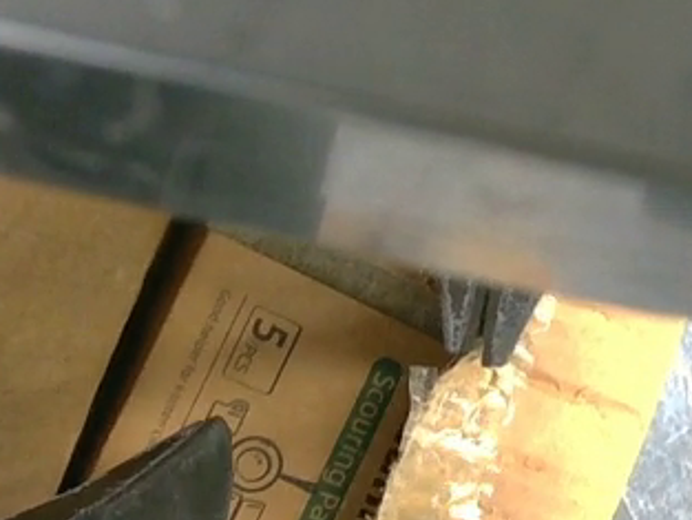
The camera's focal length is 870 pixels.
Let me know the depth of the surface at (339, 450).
18.8 cm.

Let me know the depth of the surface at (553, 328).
18.1 cm.

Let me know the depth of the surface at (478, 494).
18.1 cm.

